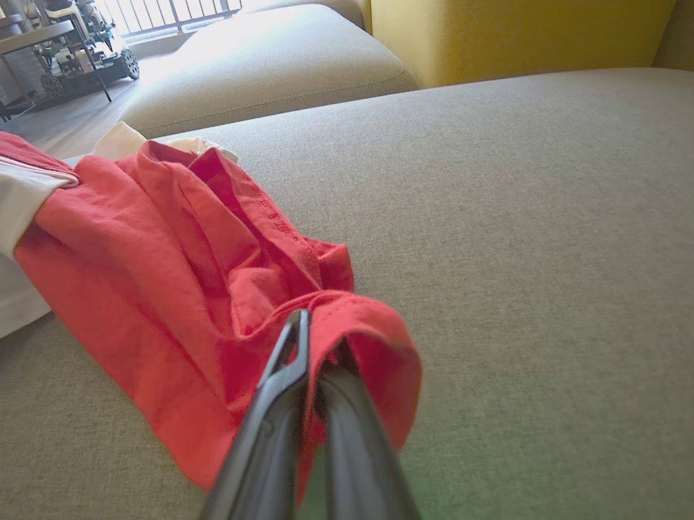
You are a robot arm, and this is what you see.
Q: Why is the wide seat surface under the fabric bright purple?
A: The seat surface isn't purple; it is grey.
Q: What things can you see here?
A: I can see a red and white garment held by a gripper, grey cushioned seating, a yellow backrest, a table, a wheeled machine and a railing.
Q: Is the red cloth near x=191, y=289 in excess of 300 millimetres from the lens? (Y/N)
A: N
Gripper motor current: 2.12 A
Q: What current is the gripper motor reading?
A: The gripper motor current reads 2.12 A.
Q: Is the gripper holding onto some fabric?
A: Yes, it is.
